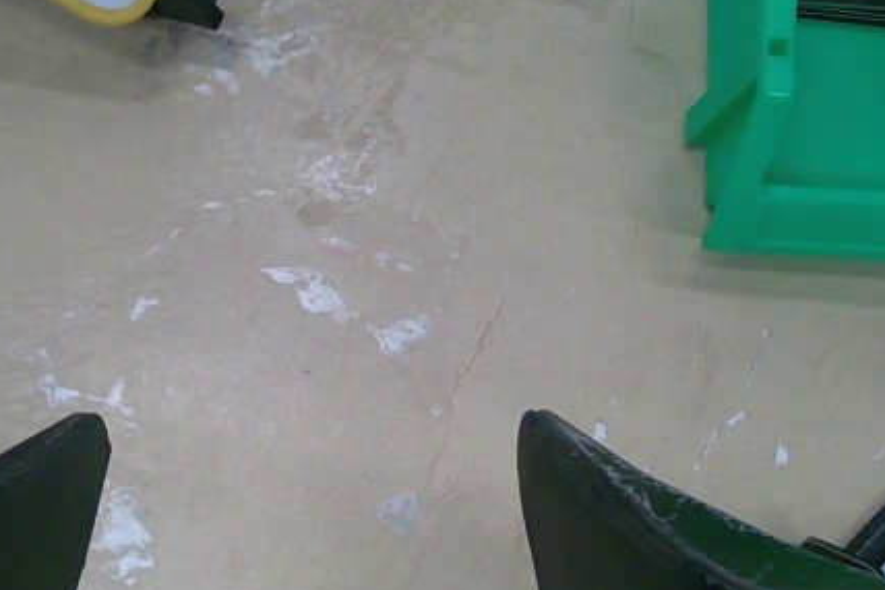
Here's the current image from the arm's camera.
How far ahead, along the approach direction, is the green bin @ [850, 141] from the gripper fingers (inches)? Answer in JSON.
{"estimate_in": 7.4}
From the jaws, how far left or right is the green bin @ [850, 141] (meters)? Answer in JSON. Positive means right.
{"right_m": 0.218}
